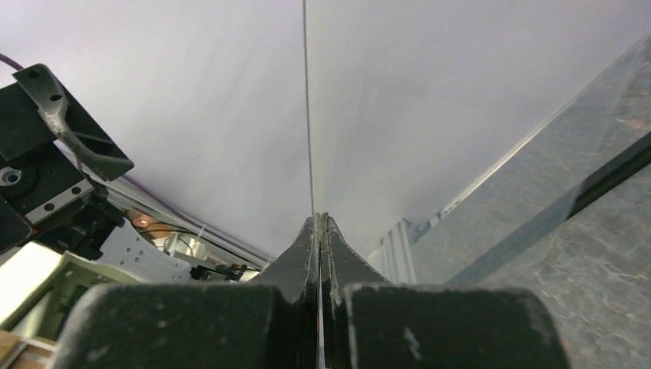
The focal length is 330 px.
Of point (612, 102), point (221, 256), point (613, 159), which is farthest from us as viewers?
point (221, 256)

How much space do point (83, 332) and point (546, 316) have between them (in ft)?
0.145

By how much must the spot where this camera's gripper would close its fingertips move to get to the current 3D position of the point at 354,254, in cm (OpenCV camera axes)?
(1.1, 0.3, -5.2)

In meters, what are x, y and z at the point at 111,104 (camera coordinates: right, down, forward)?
(-0.404, -0.155, 0.627)

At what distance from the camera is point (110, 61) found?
58.0cm

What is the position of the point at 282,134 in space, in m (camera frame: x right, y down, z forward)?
(-0.080, -0.097, 0.636)

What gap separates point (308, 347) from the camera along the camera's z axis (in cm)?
6.2

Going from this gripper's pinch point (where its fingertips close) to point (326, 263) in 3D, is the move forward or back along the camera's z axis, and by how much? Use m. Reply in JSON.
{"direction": "back", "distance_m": 0.056}

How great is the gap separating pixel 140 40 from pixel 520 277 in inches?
26.82

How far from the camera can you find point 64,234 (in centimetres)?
34.9

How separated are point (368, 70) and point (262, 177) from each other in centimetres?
30.4

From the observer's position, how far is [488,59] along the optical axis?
53.4cm

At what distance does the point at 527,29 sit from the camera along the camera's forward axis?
0.506m

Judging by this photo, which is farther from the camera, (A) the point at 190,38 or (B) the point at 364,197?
(B) the point at 364,197

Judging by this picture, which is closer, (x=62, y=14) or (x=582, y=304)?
(x=582, y=304)

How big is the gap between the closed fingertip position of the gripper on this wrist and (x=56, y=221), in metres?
0.226

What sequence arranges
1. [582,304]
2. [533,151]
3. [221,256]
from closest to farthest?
[582,304] < [533,151] < [221,256]

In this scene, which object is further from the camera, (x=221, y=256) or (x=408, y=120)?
(x=221, y=256)

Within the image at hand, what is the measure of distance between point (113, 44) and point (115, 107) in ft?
0.393

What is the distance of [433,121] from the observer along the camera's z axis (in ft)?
1.948

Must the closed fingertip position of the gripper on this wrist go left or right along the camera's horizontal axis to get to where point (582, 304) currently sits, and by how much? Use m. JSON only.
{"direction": "right", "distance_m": 0.269}

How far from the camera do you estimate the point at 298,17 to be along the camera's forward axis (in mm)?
523

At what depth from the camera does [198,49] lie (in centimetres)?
56.1

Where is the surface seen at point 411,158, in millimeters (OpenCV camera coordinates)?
(170, -52, 640)

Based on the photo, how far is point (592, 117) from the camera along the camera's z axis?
445mm

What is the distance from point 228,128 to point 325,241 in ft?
1.885

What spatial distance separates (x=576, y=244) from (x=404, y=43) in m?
0.362
